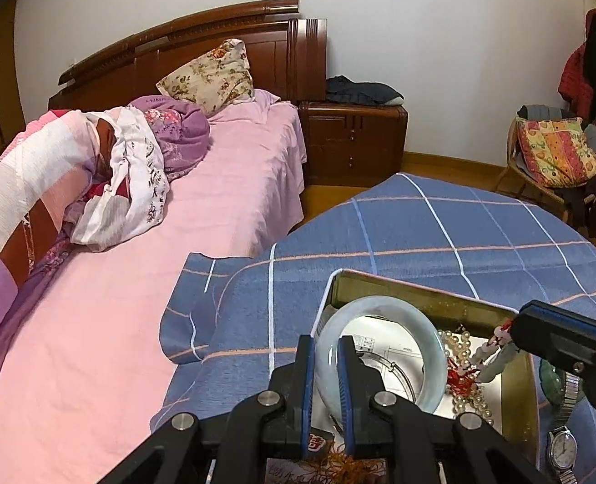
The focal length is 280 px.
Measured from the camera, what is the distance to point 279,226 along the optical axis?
772 millimetres

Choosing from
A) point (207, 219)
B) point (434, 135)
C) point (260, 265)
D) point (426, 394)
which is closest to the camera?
point (426, 394)

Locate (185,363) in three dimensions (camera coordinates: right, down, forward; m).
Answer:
(-0.148, 0.152, 0.317)

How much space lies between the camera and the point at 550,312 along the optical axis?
8.0 cm

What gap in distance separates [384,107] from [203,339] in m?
1.346

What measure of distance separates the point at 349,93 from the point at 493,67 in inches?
41.04

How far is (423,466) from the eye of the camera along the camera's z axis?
0.142ft

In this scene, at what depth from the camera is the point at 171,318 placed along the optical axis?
0.355m

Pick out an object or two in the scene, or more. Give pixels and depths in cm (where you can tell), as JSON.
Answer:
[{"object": "pale jade bangle", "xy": [432, 360]}, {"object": "blue checked worktop", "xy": [480, 239], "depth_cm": 26.6}, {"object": "gold tin", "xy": [430, 296], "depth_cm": 17.5}, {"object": "watch", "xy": [563, 449]}, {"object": "red strand", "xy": [462, 374]}, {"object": "green pendant", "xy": [492, 368], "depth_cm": 10.3}]

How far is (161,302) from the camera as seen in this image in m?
0.413

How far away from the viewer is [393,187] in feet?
1.124

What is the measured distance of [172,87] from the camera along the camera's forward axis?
115.4cm

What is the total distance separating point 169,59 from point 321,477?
1.739 metres

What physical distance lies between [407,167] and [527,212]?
1.506 m

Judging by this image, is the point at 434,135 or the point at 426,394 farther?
the point at 434,135

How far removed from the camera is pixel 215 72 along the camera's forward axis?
3.654 ft

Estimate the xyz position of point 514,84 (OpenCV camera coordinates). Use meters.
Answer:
(1.404, -1.134, 1.240)

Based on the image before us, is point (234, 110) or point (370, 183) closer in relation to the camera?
point (234, 110)
